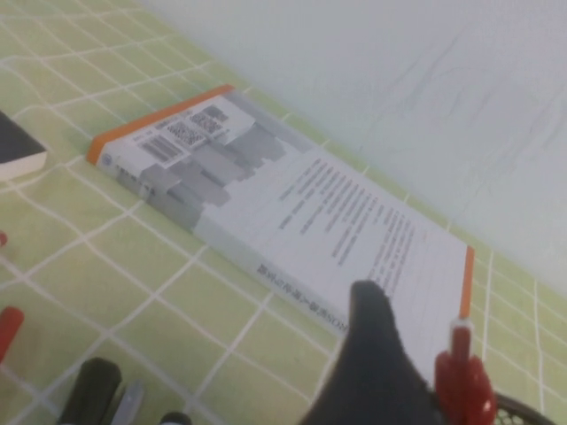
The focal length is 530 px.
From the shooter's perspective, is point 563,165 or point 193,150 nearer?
point 193,150

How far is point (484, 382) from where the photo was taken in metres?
0.13

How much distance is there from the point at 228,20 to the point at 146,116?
9.06 inches

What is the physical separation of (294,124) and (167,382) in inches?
13.72

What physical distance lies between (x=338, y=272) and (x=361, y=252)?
38 mm

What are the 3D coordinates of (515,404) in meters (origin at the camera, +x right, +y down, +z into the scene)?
(0.078, 0.061, 0.178)

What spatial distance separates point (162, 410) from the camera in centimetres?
22.8

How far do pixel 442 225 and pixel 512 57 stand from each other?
162 millimetres

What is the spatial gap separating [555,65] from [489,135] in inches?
3.07

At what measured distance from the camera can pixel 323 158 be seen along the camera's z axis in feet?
1.52

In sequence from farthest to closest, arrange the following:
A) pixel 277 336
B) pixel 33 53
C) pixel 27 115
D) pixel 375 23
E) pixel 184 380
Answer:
pixel 375 23, pixel 33 53, pixel 27 115, pixel 277 336, pixel 184 380

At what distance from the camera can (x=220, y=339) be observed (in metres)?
0.27

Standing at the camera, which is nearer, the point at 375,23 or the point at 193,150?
the point at 193,150

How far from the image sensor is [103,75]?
0.43m

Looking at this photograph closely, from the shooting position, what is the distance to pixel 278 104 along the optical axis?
560mm

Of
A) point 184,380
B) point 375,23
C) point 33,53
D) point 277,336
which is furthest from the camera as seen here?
point 375,23

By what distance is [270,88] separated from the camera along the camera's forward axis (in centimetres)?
56.5

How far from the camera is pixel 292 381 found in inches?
10.78

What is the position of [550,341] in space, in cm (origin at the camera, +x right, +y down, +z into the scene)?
(22.3, 10.0, 43.9)

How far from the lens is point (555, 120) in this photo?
18.82 inches

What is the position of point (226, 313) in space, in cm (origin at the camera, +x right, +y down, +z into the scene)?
(-2.7, 5.2, 28.9)

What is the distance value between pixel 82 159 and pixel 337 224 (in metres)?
0.18

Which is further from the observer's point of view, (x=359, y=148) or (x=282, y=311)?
(x=359, y=148)
